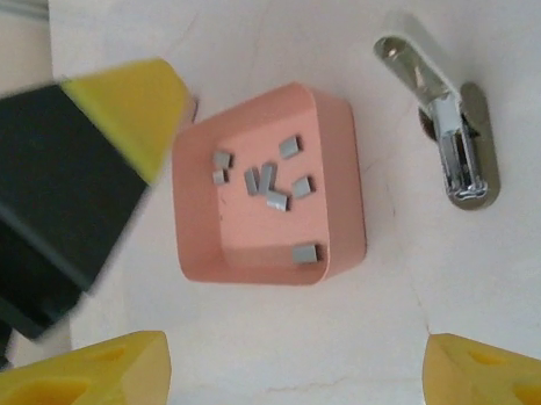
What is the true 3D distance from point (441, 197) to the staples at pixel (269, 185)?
That's roughly 14.5 cm.
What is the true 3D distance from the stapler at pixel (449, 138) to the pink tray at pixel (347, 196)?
That's roughly 7.7 cm.
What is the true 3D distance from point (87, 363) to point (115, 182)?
That's roughly 6.1 cm.
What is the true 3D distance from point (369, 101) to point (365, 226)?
That's roughly 8.2 cm.
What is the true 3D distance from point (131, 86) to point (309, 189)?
That's roughly 20.9 cm.
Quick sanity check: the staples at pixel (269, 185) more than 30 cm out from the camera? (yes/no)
Yes.
